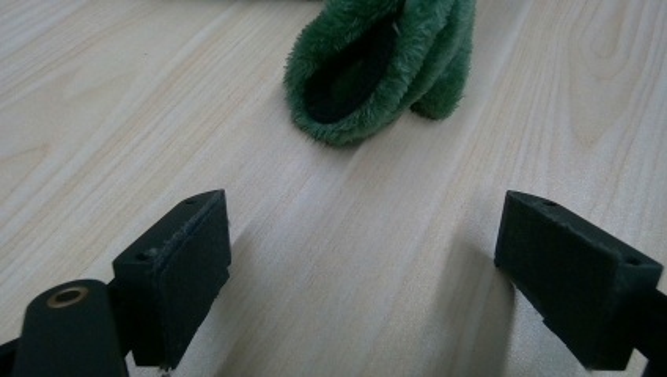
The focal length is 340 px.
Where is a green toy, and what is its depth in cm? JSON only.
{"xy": [378, 62], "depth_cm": 10.3}
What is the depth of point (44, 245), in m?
0.10
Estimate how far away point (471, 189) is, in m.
0.12
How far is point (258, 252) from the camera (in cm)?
10.4
